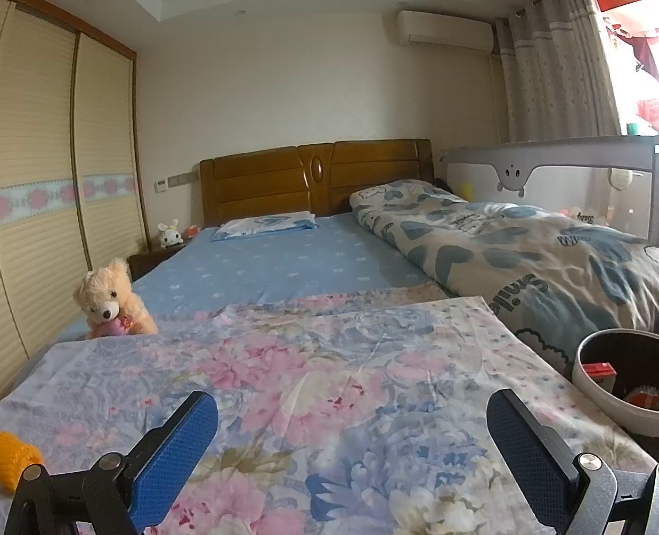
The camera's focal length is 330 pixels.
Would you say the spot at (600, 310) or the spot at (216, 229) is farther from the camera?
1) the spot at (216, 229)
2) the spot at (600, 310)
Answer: 1) the spot at (216, 229)
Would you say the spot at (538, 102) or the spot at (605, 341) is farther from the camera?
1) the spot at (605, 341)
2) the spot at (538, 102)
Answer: 2) the spot at (538, 102)
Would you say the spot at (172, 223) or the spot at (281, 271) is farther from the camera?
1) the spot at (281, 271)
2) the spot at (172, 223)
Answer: 2) the spot at (172, 223)
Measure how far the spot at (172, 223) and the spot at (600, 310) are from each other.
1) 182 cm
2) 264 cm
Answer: 2) 264 cm
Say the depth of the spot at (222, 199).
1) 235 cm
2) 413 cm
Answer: 1) 235 cm
